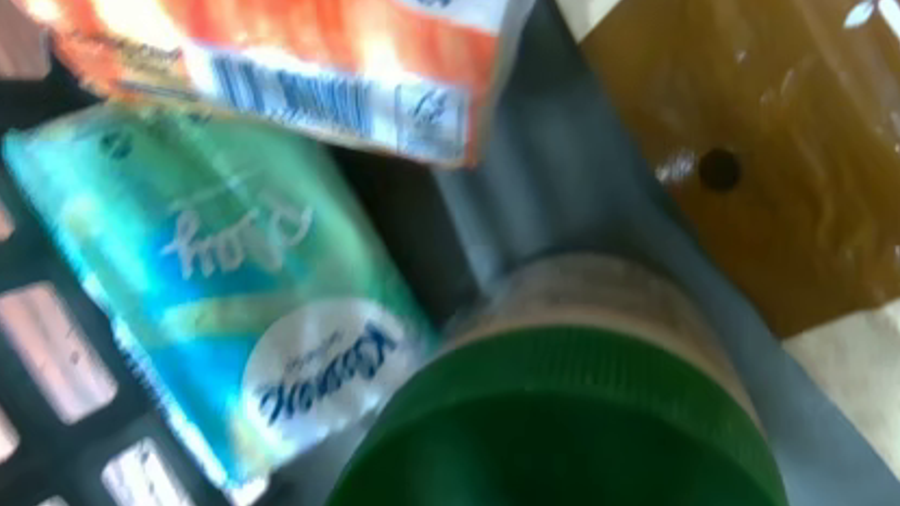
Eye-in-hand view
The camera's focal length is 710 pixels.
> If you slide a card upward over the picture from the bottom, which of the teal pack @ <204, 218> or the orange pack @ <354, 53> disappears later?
the orange pack
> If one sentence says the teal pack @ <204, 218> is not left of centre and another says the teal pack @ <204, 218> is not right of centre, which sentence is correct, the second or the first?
the second
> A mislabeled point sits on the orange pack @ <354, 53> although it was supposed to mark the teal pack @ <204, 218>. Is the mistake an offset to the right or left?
right
